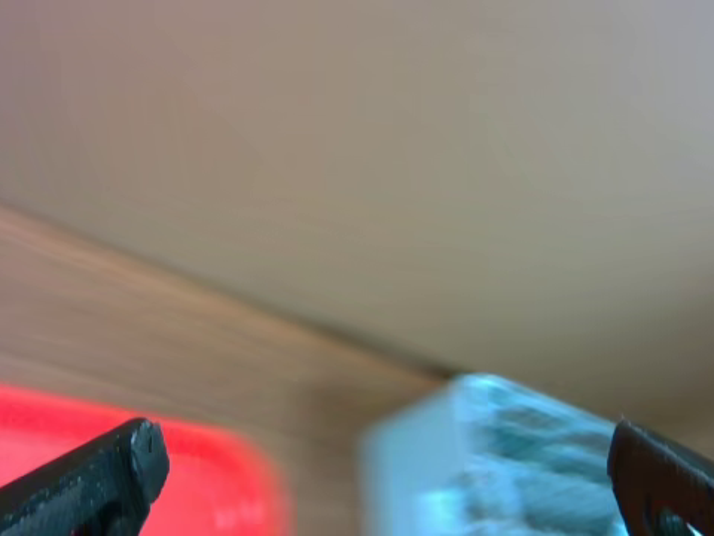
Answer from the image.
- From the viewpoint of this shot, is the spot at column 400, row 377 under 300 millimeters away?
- No.
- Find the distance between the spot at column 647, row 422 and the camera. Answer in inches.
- 26.2 inches, roughly.
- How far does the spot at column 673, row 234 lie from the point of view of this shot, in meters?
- The camera is 0.385 meters from the spot at column 673, row 234.
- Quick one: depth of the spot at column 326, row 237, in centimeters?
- Its depth is about 35.0 centimeters.
